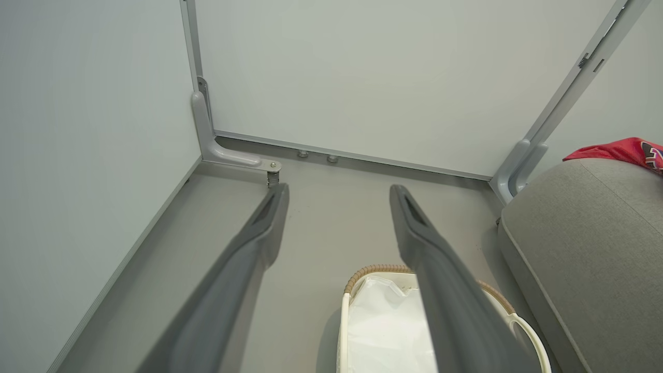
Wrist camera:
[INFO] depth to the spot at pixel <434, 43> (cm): 62
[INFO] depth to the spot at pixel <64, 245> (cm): 31
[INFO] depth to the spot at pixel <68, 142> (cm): 29
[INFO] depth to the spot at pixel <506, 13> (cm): 56
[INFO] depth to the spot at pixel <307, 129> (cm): 79
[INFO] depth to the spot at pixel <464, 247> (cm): 73
